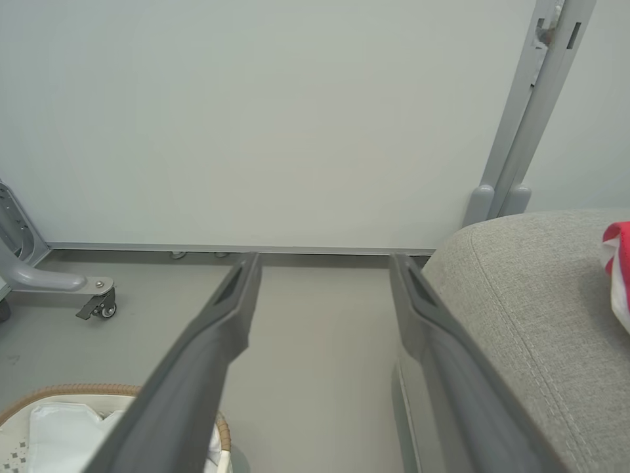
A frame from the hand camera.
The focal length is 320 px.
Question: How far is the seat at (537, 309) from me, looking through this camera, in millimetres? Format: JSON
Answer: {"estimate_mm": 245}

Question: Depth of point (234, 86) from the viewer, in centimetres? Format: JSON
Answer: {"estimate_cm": 50.6}

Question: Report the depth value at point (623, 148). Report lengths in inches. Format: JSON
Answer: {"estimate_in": 21.2}

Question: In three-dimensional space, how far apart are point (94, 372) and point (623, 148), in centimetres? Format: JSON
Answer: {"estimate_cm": 100.9}

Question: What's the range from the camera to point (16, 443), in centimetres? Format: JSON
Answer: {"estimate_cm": 37.2}

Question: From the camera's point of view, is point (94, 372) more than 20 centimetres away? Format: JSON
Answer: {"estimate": true}

